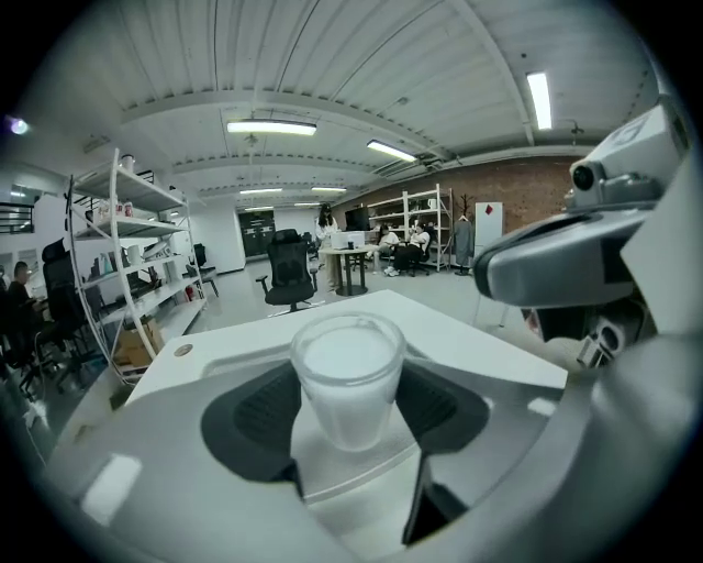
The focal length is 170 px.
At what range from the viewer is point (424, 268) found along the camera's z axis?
2746 mm

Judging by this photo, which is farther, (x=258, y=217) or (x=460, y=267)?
(x=258, y=217)

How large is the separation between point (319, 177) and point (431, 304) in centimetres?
367.7

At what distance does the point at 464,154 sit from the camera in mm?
2088

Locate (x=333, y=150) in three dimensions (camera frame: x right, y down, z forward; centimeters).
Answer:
(-29.0, -217.2, 231.5)

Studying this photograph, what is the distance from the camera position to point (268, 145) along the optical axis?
1869 millimetres

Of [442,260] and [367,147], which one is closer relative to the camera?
[367,147]

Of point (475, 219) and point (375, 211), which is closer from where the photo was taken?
point (475, 219)

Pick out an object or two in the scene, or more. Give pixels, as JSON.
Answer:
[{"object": "cup", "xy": [347, 374]}]

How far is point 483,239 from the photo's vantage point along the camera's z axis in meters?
1.940

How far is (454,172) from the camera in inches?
93.85

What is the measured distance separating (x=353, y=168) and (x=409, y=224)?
1612 mm

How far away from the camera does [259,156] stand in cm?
210.2

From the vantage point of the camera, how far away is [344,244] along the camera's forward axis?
70.06 inches

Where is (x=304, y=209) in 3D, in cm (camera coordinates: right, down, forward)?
(-125.3, -195.9, 421.8)

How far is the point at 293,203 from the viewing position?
13.231 ft

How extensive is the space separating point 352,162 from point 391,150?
49.26 inches

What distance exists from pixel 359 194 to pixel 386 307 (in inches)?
175.65
